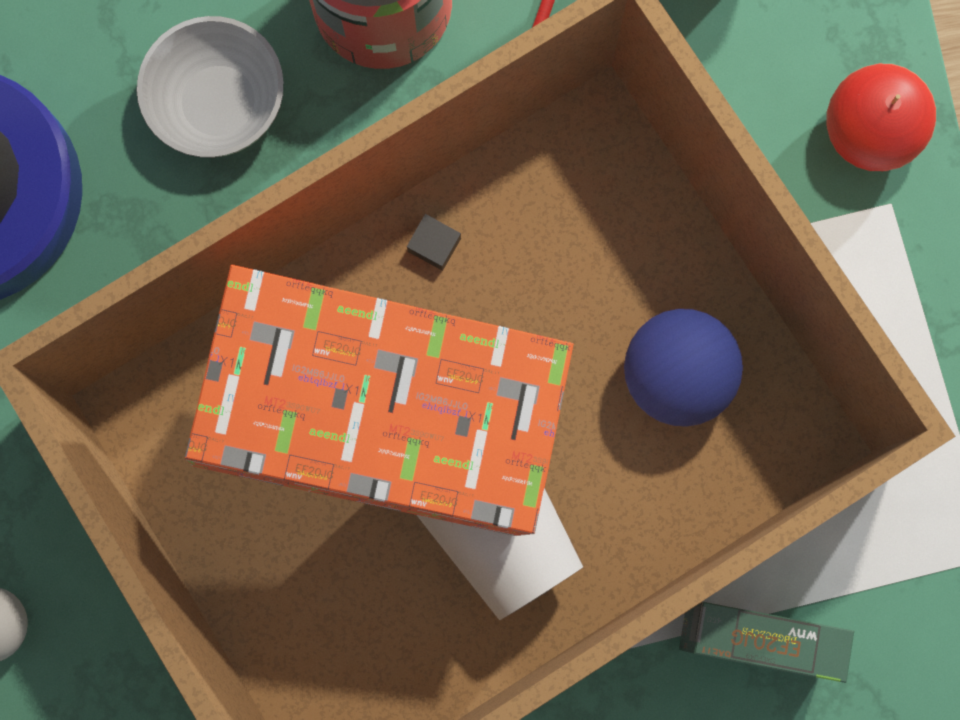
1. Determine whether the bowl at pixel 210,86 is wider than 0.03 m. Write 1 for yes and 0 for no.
1
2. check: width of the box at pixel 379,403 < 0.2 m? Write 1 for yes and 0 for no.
1
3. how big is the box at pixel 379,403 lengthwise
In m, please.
0.17
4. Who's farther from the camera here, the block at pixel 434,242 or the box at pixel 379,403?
block
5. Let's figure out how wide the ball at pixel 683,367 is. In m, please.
0.07
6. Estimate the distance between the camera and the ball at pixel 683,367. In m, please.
0.85
